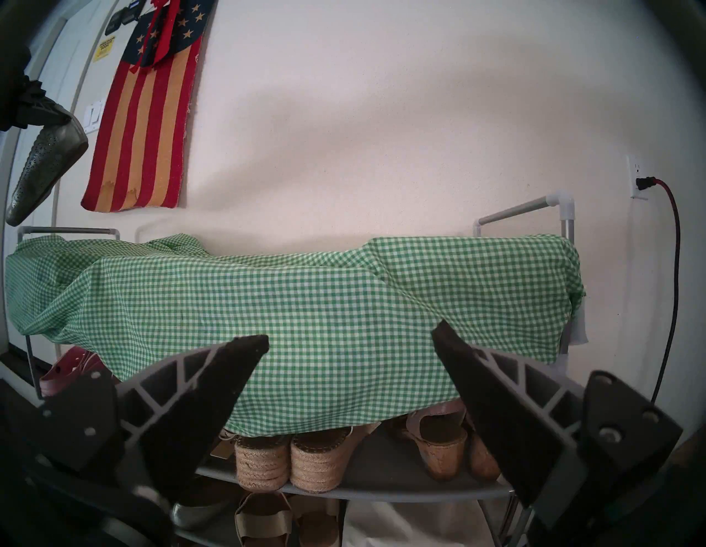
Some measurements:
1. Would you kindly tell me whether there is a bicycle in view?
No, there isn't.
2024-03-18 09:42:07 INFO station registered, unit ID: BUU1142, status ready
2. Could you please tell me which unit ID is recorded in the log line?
The unit ID recorded is BUU1142.
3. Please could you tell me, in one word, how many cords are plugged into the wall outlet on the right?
One
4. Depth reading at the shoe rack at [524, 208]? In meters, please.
0.334
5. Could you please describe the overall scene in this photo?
A rack holding shoes stands against a pale wall, with a green and white checked cloth draped over its top. A flag-style decoration with stars and stripes hangs on the wall at the upper left, and a cord is plugged into an outlet on the right. Two dark gripper fingers reach in from the lower corners.
